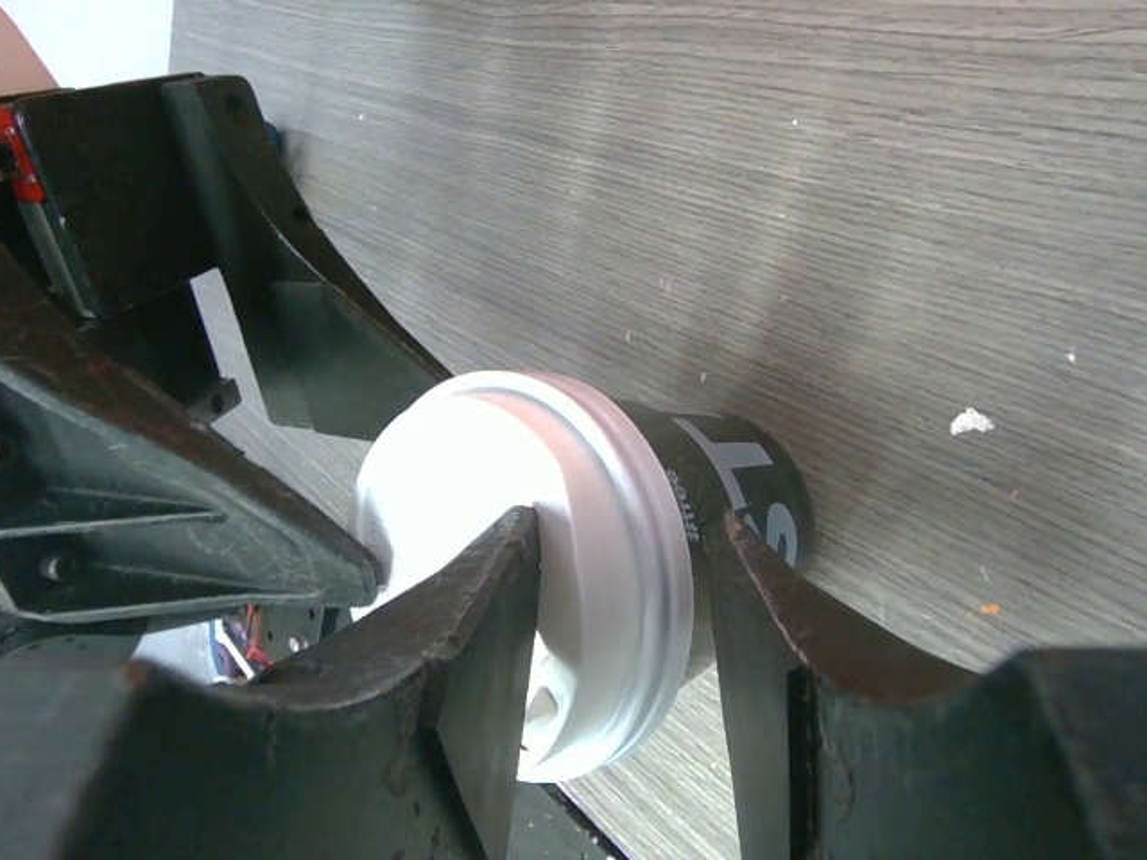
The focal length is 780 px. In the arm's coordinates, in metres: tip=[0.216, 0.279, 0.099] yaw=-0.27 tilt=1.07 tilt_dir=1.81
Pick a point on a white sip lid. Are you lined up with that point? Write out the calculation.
White sip lid: at (508, 439)
Spot straight below the gripper: (623, 533)
Error right in the image ≈ -0.016 m
Error up in the image ≈ 0.019 m
Image right, in the arm's axes = (cos(yaw), sin(yaw)) = (cos(-0.27), sin(-0.27)) = (0.964, -0.267)
Image up, in the arm's axes = (-sin(yaw), cos(yaw)) = (0.267, 0.964)
Move = error right × image right + error up × image up = -0.016 × (0.964, -0.267) + 0.019 × (0.267, 0.964) = (-0.010, 0.023) m
Target = tip + move = (0.216, 0.279) + (-0.010, 0.023) = (0.206, 0.302) m
Distance to move = √((-0.010)² + 0.023²) = 0.025 m
Lined up (within 0.02 m)? 0.025 ≥ 0.02, so no
